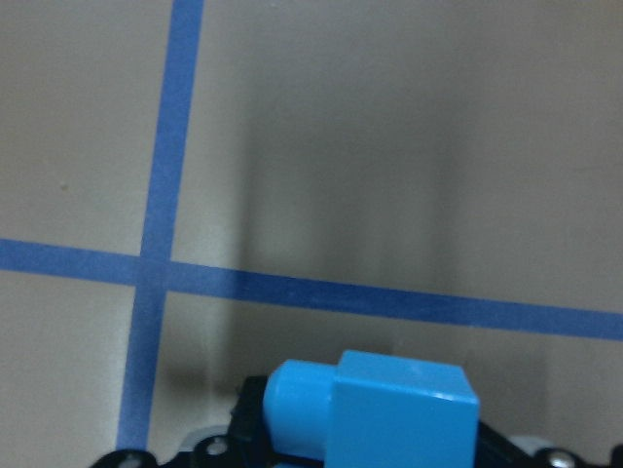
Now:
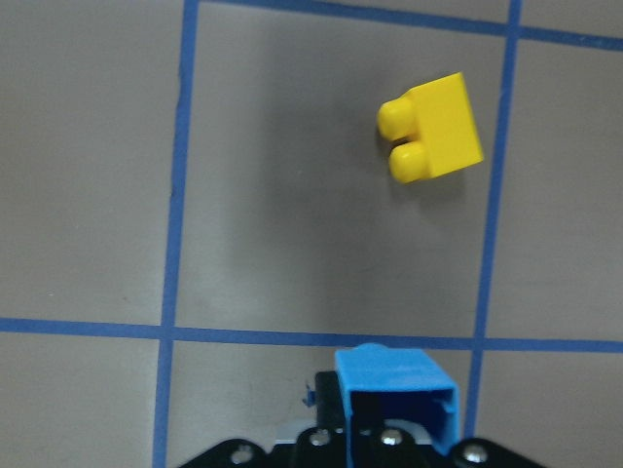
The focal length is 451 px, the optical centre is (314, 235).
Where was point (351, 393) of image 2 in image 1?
on the gripper
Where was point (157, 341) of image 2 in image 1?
[127, 292]
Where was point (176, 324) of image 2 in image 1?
[172, 258]
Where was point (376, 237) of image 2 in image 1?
[599, 103]
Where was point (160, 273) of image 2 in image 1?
[144, 142]
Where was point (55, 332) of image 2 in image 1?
out of view
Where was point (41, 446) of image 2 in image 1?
out of view
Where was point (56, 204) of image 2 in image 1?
out of view
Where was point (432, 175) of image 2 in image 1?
out of view
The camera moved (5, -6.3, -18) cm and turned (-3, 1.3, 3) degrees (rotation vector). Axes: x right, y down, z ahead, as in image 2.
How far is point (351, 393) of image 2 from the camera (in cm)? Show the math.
Match in image 1: it moves with the camera, so can't triangulate
Estimated depth: about 13.2 cm
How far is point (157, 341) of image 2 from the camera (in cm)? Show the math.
Match in image 1: (127, 292)
Lens distortion: small
Corrected for the turn = (127, 292) rotated by (3, -1.3, -3) degrees = (119, 279)
Disparity in y = 279 - 341 = -62 px
Pixels from centre = 279 - 235 = 44 px
Depth = (focal length * move down - pixels from centre * move ahead) / disparity = (451 * (-6.3) - 44 * (-18)) / (-62) = (-2841.3 - (-792)) / (-62) = -2049.3 / (-62) = 33.1 cm
